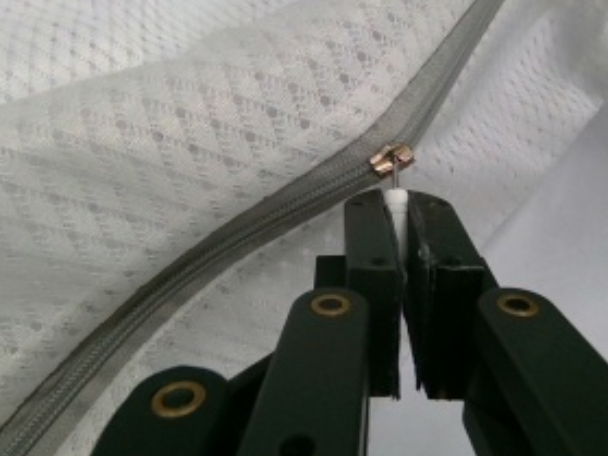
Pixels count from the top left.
**Question:** The small metal slider at 391,160 is less than 7 cm from camera, true?
**Answer:** no

**Question:** Tell me the distance between the spot at pixel 349,27 and the small metal slider at 391,160. Report lengths in cm.
**Answer:** about 4 cm

**Question:** How much distance lies between the spot at pixel 162,162 and the spot at pixel 236,138, point to point (cm)?
**Answer:** about 2 cm

**Question:** From the camera's point of view, is the spot at pixel 188,42 or the spot at pixel 162,162 farther away?
**Answer:** the spot at pixel 188,42

**Question:** If you stretched a string from the spot at pixel 188,42 straight to the spot at pixel 327,73, how long would it be (cm)?
**Answer:** about 9 cm

**Question:** What is the depth value of the spot at pixel 236,138 (cm)?
**Answer:** about 11 cm

**Question:** How far from the camera would you say the spot at pixel 277,153 is (cm)?
**Answer:** about 11 cm

**Question:** the depth at the spot at pixel 349,27 (cm)?
**Answer:** about 12 cm

